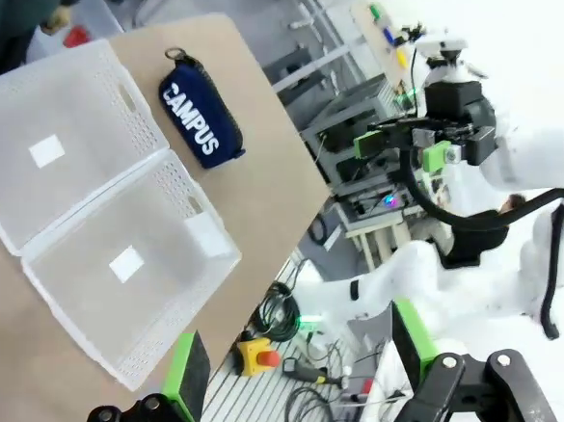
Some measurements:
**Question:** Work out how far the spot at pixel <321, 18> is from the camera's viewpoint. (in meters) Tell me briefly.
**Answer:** It's about 3.45 metres away.

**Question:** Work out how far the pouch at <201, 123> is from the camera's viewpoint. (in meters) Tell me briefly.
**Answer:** It's about 0.62 metres away.

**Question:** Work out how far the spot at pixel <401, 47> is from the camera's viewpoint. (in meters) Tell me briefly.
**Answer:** It's about 2.38 metres away.

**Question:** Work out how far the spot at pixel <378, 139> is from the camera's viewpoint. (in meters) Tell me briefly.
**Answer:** It's about 0.38 metres away.

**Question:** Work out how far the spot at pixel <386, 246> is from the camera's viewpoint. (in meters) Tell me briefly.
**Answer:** It's about 2.89 metres away.

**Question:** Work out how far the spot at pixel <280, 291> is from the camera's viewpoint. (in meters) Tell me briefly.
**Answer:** It's about 0.90 metres away.

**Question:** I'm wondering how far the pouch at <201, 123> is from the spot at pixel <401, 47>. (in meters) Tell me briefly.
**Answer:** Approximately 2.33 metres.

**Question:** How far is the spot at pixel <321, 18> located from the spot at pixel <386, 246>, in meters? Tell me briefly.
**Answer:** I'd say 2.53 metres.

